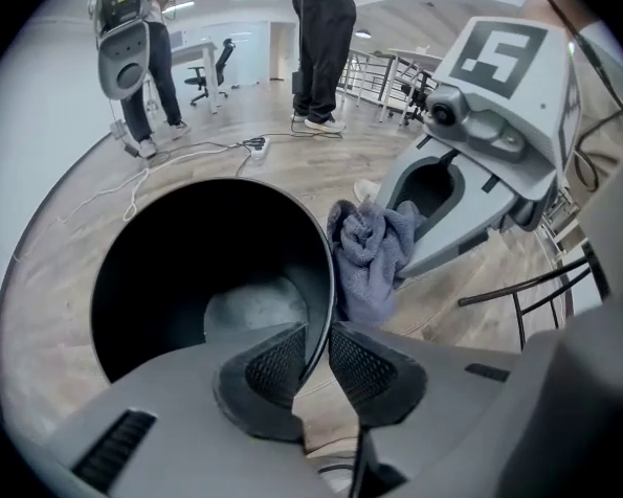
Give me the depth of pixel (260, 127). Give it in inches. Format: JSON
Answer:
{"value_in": 35.4}
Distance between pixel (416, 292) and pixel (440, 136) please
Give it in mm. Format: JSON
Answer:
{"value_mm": 396}
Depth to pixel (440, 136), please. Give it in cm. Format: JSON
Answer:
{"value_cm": 7.9}
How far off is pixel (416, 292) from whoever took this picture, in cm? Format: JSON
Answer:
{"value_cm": 36.7}
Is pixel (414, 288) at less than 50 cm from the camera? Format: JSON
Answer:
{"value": true}
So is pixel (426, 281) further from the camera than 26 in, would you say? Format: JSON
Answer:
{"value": false}
